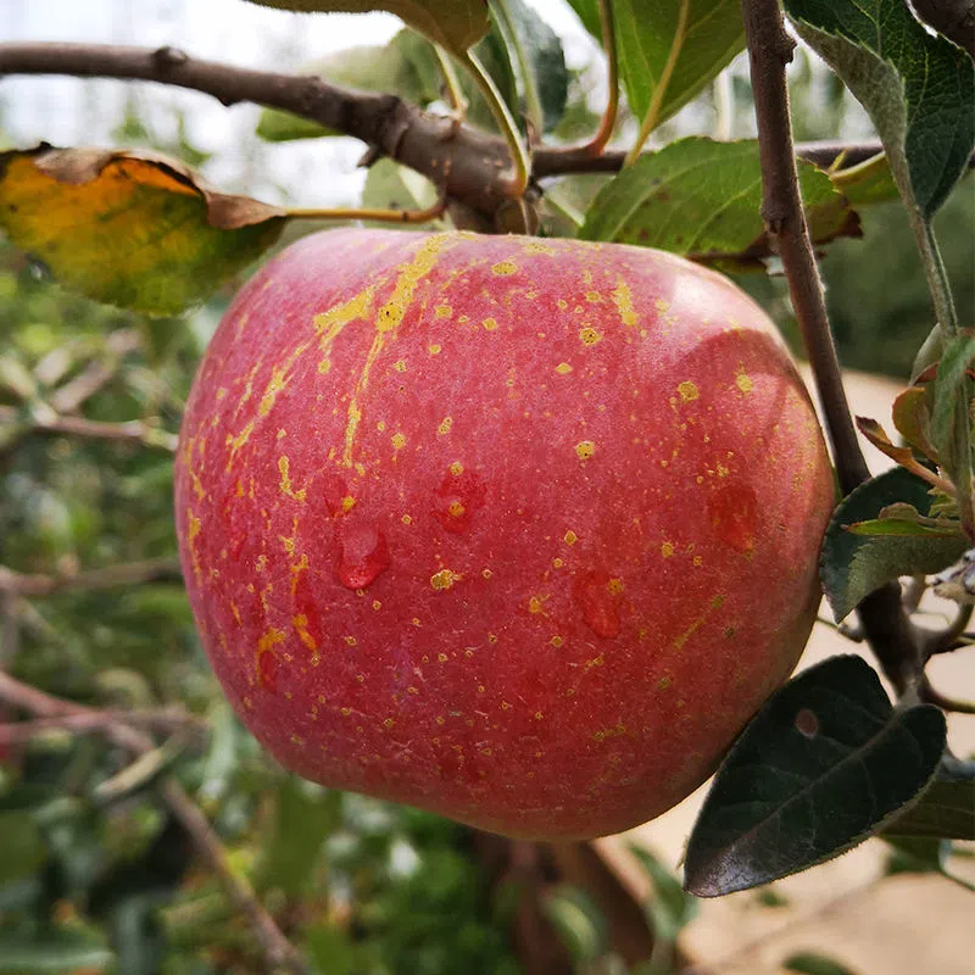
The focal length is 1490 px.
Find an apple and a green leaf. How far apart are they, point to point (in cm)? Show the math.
Apple: at (497, 522), depth ~ 18.8 cm
Green leaf: at (706, 202), depth ~ 22.7 cm
Difference in the image plane ~ 5.7 cm
Depth difference = 22.7 - 18.8 = 3.9 cm
Total distance = sqrt(difference in the image plane**2 + depth difference**2) = sqrt(5.7**2 + 3.9**2) = 6.9 cm
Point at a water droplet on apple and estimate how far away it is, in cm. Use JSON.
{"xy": [361, 553], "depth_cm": 19.2}
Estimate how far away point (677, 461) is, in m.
0.192
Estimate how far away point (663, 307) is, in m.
0.202
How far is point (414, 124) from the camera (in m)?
0.240
